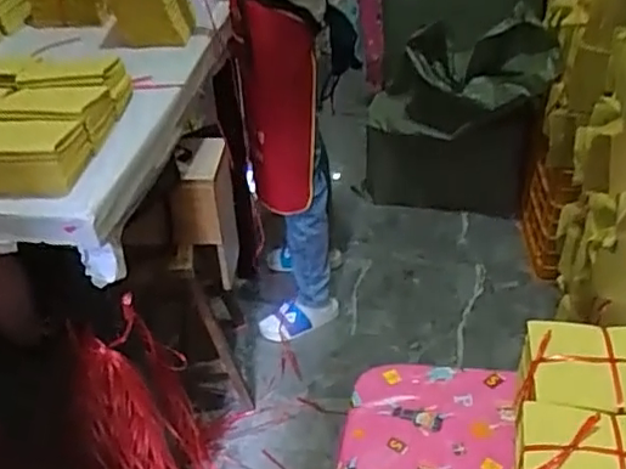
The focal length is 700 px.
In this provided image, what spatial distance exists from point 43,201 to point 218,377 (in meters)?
0.82

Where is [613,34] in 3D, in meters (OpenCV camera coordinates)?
(0.678, -0.443, 1.607)

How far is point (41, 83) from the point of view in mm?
1281

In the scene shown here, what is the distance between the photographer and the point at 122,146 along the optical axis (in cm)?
141.1

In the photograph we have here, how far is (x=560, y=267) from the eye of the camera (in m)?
1.86

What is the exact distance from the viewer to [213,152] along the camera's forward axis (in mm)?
1575

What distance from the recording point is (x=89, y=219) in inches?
42.65

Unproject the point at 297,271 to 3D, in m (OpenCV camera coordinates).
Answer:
(-0.041, 0.105, 1.865)

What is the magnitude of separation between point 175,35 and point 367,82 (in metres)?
0.98

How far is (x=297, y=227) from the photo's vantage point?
1832 mm

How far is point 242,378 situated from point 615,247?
3.163 feet

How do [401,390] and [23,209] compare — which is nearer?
[401,390]

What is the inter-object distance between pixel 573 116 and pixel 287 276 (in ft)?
3.15

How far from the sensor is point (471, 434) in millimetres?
776

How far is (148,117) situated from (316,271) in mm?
635

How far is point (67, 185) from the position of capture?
44.37 inches

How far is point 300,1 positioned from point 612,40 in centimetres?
73.6

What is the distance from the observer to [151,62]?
4.625ft

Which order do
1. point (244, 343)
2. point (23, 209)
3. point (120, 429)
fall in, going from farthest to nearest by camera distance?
point (244, 343)
point (120, 429)
point (23, 209)

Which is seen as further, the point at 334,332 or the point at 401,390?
the point at 334,332

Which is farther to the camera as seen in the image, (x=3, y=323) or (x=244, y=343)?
(x=244, y=343)

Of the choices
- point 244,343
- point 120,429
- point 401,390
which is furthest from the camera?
point 244,343

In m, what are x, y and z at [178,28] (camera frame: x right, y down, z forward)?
(-0.303, -0.457, 1.656)
